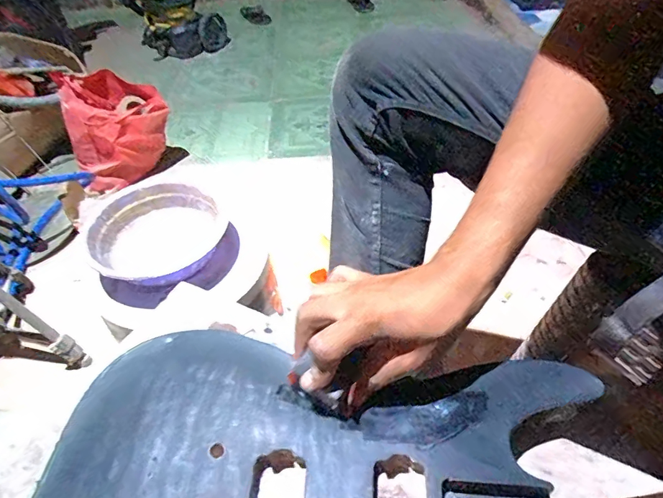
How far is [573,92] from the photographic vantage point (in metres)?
0.321

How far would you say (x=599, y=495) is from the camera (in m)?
0.354

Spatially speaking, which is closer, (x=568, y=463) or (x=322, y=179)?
(x=568, y=463)

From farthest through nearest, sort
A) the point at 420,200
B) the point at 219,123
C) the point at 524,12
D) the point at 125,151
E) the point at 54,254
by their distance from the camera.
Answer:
the point at 524,12 → the point at 219,123 → the point at 125,151 → the point at 54,254 → the point at 420,200

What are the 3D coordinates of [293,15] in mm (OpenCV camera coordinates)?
(-184, -1129, 2178)

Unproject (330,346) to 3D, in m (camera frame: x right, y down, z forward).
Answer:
(-0.001, 0.069, 0.311)

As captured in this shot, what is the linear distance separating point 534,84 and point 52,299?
1.142m

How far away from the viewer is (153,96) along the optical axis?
4.077ft

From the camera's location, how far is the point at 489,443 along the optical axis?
329mm

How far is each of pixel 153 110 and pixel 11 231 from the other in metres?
0.506

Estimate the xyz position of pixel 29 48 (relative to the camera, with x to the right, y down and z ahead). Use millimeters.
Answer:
(-1067, -708, 1571)

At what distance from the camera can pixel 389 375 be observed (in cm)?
33.4

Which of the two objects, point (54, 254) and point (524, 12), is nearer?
point (54, 254)

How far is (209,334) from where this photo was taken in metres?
0.408

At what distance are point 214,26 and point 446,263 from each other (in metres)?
2.009

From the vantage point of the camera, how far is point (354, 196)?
1.678 feet

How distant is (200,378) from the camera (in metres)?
0.376

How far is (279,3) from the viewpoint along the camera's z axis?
2.240m

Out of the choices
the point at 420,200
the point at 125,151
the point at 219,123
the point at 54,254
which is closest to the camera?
the point at 420,200

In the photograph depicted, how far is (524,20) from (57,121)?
1802mm

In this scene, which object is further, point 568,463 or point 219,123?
point 219,123

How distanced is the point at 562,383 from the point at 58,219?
125.9 cm

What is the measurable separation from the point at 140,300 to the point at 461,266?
18.12 inches
